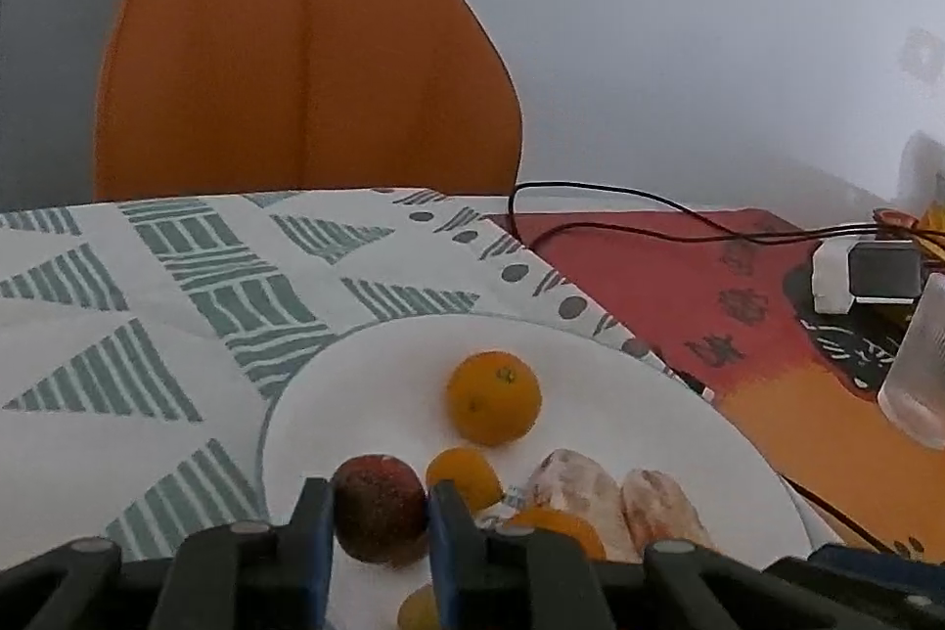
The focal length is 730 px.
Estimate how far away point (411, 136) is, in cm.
77.0
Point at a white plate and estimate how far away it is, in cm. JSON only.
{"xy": [667, 444], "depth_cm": 29.3}
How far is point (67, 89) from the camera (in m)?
1.413
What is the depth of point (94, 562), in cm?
8.8
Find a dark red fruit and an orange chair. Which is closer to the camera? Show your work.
Dark red fruit: pixel (381, 520), depth ~ 14.0 cm
Orange chair: pixel (305, 63), depth ~ 71.4 cm
Compare the depths: 14.0 < 71.4
Answer: dark red fruit
